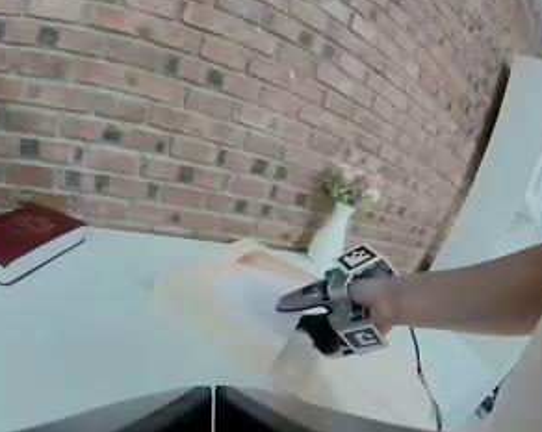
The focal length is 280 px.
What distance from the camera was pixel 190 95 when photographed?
633 millimetres

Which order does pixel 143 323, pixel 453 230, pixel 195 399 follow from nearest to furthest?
1. pixel 195 399
2. pixel 143 323
3. pixel 453 230

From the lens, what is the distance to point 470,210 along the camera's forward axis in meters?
1.337

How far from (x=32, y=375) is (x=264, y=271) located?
1.846 feet

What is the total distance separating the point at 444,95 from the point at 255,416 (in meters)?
1.383

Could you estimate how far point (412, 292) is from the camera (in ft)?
1.189

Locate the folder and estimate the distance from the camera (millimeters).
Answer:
[242, 275], 658 millimeters

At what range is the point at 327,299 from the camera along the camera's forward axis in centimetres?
45.4

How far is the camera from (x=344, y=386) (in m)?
0.427

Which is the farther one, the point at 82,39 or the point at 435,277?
the point at 82,39

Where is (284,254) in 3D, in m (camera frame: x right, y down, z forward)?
(0.047, 0.126, 0.917)

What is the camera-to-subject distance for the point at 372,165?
40.54 inches

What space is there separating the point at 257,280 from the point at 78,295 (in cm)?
39.7

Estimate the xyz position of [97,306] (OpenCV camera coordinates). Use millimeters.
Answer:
(-279, 144, 385)

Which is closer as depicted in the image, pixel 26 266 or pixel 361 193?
pixel 26 266

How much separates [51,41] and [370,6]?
2.842 ft

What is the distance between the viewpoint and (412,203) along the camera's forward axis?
125.4 cm

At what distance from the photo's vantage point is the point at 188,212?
74.0 cm
